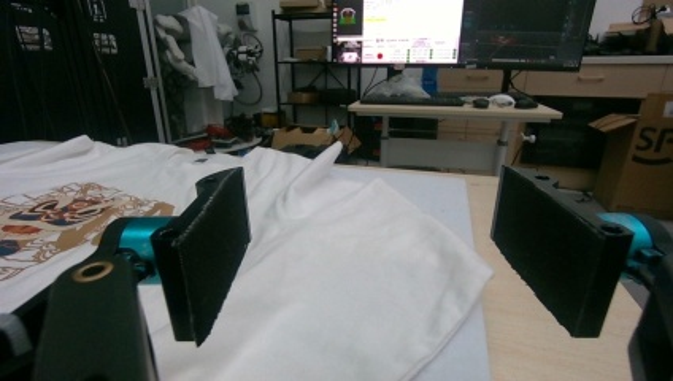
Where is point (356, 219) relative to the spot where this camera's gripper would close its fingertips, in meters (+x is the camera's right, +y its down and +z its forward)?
(0.009, 0.020, 0.201)

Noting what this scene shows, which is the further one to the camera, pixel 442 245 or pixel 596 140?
pixel 596 140

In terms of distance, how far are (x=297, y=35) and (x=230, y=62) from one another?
0.647 meters

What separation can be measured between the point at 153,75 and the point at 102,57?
362 mm

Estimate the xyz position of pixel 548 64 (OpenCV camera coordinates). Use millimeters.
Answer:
(844, -501, 1363)

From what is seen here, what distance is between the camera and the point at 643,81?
5.315ft

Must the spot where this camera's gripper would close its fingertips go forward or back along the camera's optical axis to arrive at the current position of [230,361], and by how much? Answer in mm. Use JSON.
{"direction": "forward", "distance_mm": 53}

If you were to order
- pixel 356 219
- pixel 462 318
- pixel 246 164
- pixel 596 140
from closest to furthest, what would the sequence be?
pixel 462 318 → pixel 356 219 → pixel 246 164 → pixel 596 140

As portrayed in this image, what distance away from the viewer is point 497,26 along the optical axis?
4.490 feet

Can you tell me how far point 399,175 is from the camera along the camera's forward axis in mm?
437

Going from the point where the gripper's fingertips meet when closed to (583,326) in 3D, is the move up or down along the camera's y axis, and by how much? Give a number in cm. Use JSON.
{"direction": "down", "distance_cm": 2.2}

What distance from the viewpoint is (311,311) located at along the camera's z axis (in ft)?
0.646

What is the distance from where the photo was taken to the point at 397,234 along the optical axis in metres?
0.286

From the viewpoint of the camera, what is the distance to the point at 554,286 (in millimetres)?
80

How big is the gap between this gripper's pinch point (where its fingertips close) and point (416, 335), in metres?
0.099

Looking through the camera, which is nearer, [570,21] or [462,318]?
[462,318]

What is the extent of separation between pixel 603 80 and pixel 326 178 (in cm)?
189.0

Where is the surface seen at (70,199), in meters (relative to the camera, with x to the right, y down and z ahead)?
(-0.278, 0.010, 0.359)

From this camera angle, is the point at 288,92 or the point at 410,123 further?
the point at 288,92

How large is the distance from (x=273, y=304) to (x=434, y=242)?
4.84 inches

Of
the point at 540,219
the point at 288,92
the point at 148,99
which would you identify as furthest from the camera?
the point at 288,92

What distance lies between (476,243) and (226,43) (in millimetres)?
3181

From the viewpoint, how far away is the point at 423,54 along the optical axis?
1484mm

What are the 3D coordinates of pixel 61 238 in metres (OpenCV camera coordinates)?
(-0.222, 0.040, 0.277)

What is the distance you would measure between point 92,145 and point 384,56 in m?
1.280

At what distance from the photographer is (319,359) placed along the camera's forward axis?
0.165 metres

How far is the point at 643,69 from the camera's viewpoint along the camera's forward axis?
5.261 ft
